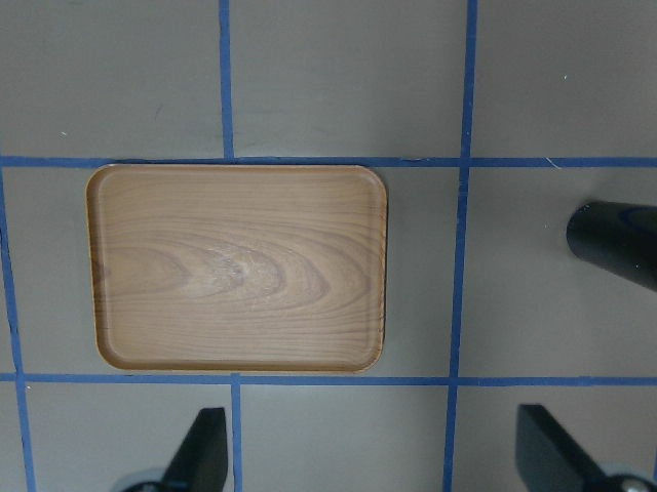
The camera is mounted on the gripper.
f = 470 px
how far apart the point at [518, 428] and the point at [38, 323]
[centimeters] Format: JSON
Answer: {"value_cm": 53.4}
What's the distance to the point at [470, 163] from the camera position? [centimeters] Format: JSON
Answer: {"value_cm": 48.7}
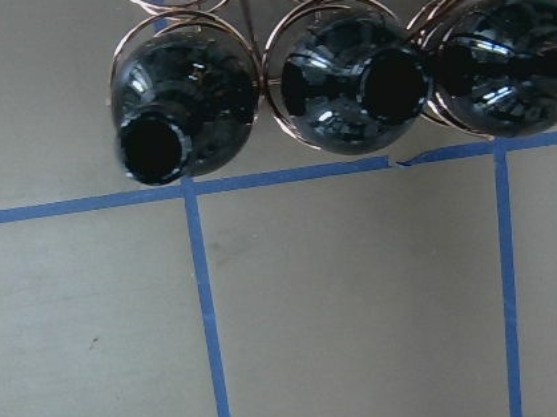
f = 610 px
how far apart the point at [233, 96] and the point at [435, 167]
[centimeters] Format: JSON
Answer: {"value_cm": 23.0}
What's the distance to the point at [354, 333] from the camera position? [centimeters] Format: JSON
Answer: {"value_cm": 49.1}
